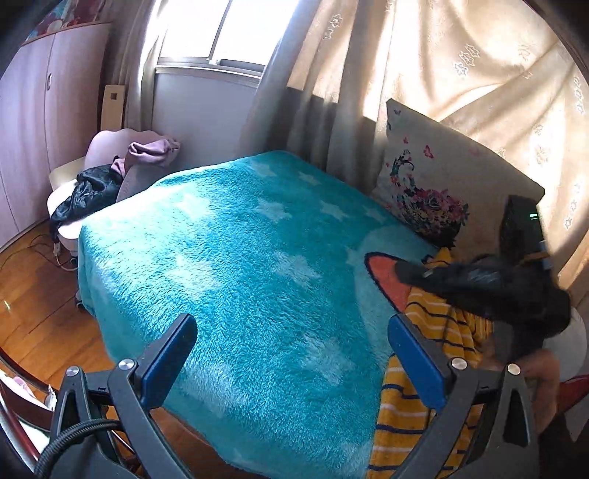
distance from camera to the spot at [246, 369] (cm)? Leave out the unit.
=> 16.4
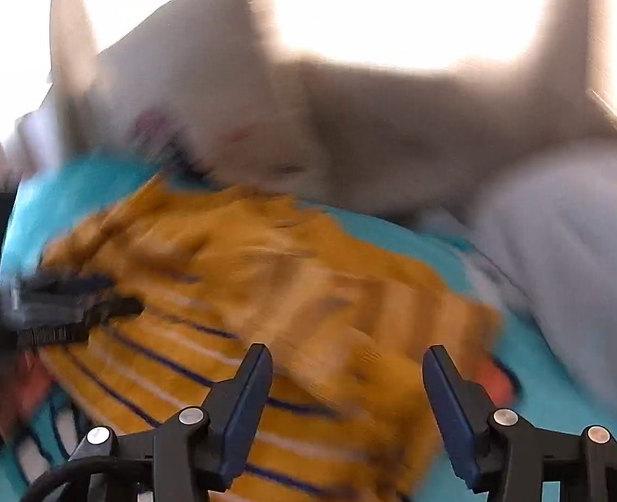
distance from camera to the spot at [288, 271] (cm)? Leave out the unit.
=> 22.3
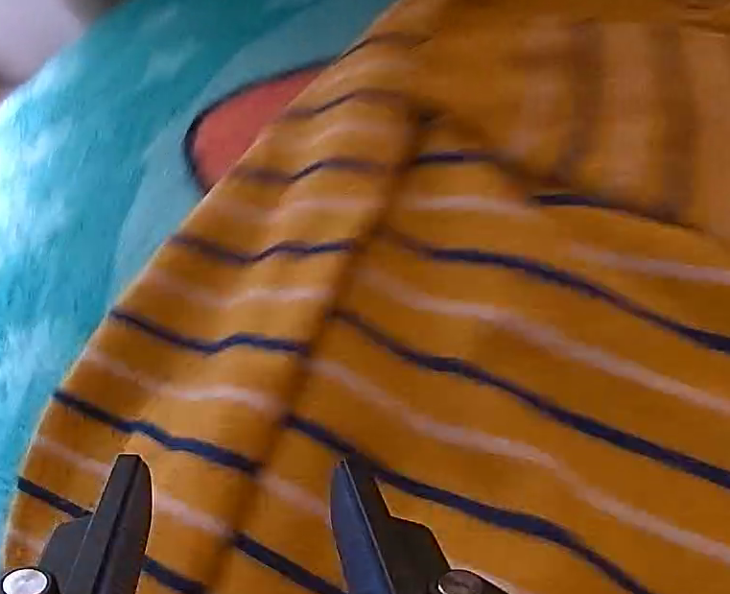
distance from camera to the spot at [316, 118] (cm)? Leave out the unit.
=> 26.5
